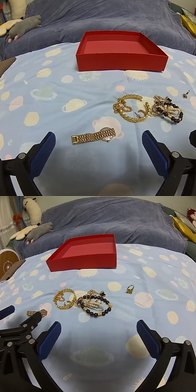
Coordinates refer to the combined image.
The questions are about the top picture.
Which is the closer of the two, the empty red box at pixel 121,62 or the watch at pixel 93,136? Tell me briefly.
Answer: The watch, I think.
Can you tell how far the spot at pixel 52,29 is from the camera? Measure in mm. Roughly is fine. Tell me briefly.
Answer: The spot at pixel 52,29 sits about 750 mm away.
Estimate the extra distance from the camera to the spot at pixel 15,126 compared with the spot at pixel 60,180. Measure in mm. Roughly is fine. Tell me briefly.
Answer: I'd say 54 mm.
So how far away from us is the spot at pixel 119,185 in this picture? Measure in mm. Roughly is fine. Tell me briefly.
Answer: That's 105 mm.
From where the camera is, is the spot at pixel 12,131 the more distant one compared to the spot at pixel 28,45?
Answer: No.
